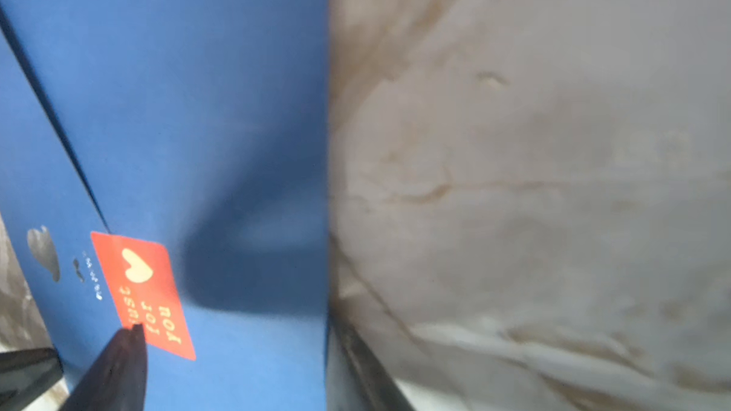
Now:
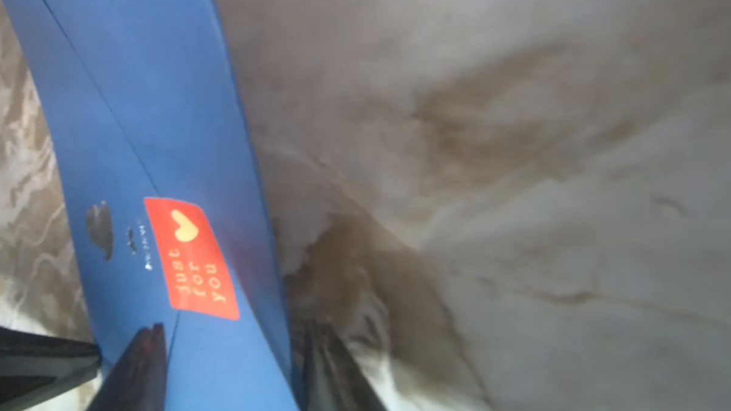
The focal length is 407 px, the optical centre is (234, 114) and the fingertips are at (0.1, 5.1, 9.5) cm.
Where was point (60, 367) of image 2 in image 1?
[17, 379]
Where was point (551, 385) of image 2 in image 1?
[437, 283]
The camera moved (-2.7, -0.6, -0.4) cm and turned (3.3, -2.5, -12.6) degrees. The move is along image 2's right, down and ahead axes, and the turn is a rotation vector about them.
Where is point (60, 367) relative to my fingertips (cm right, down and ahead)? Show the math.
In image 1: (17, 379)
Lens distortion: small
Corrected for the turn = (17, 379) rotated by (-3.3, 2.5, 12.6) degrees = (-23, 353)
Shift in x = -23 - 60 = -83 px
Pixels from centre = -23 - 234 = -257 px
Depth = (focal length * move right - pixels from centre * move ahead) / shift = (407 * (-2.7) - (-257) * (-0.4)) / (-83) = (-1098.9 - 102.8) / (-83) = -1201.7 / (-83) = 14.5 cm
Right of the camera ~ -6.2 cm
Down from the camera ~ 8.4 cm
From the fingertips = (right, down, depth) - fingertips = (-6.2, 8.4, 14.5) - (0.1, 5.1, 9.5) = (-6.3, 3.3, 5.0) cm
Would the fingertips close on that exact spot? no
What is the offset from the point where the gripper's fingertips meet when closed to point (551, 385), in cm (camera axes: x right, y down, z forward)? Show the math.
In image 1: (437, 283)
Lens distortion: small
Corrected for the turn = (437, 283) rotated by (-3.3, 2.5, 12.6) degrees = (419, 360)
Shift in x = 419 - 551 = -132 px
Pixels from centre = 419 - 234 = 185 px
Depth = (focal length * move right - pixels from centre * move ahead) / shift = (407 * (-2.7) - 185 * (-0.4)) / (-132) = (-1098.9 - (-74)) / (-132) = -1024.9 / (-132) = 7.8 cm
Right of the camera ~ 6.1 cm
Down from the camera ~ 4.9 cm
From the fingertips = (right, down, depth) - fingertips = (6.1, 4.9, 7.8) - (0.1, 5.1, 9.5) = (6.0, -0.2, -1.7) cm
Would the fingertips close on that exact spot? no
